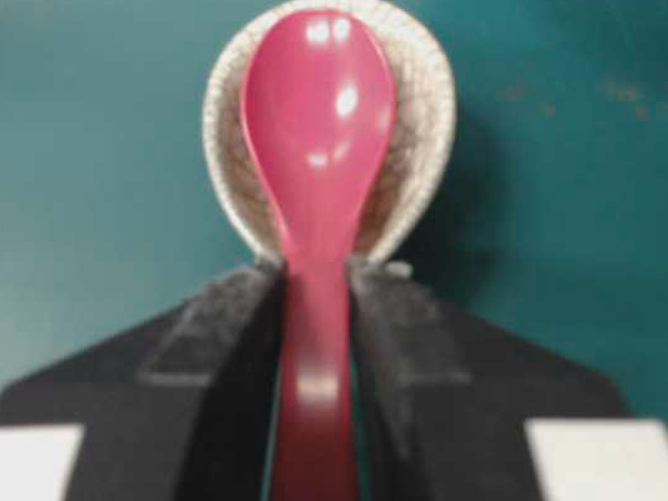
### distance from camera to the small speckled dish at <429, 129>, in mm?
~199 mm

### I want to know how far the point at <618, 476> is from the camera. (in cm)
~7.6 cm

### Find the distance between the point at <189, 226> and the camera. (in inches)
~8.5 in

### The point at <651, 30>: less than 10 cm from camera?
no

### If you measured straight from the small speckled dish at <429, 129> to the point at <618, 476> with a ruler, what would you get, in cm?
~13.3 cm

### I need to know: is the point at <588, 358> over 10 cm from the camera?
yes

